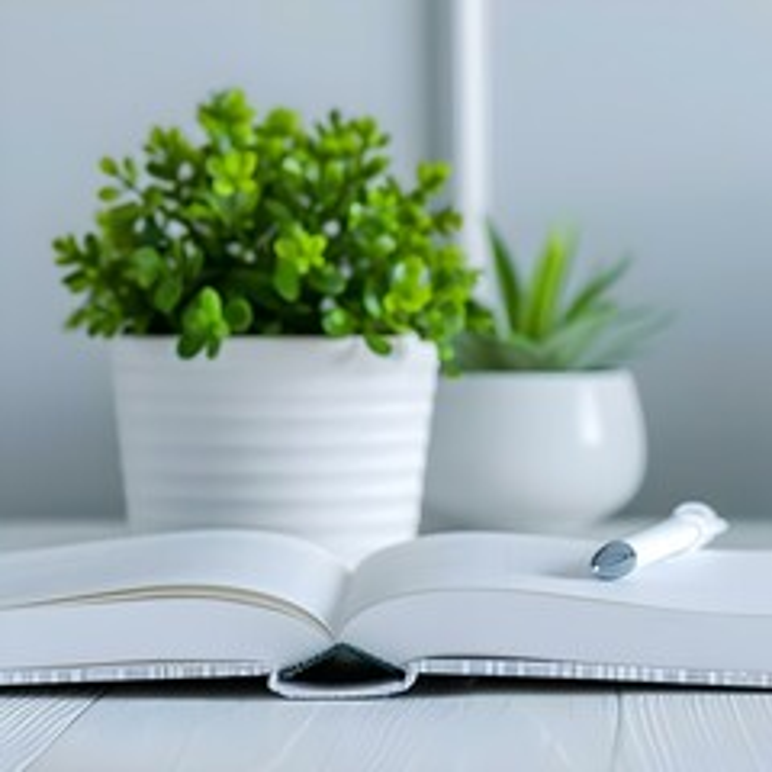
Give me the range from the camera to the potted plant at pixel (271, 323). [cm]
125
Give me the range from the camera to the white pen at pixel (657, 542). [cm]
109
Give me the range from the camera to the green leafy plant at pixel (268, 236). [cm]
125
